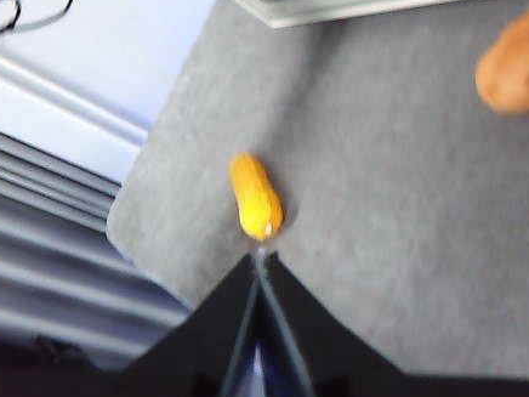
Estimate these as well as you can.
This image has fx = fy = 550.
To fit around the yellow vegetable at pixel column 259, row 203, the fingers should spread 0.044 m.
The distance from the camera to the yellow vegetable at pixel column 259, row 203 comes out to 0.566 m.
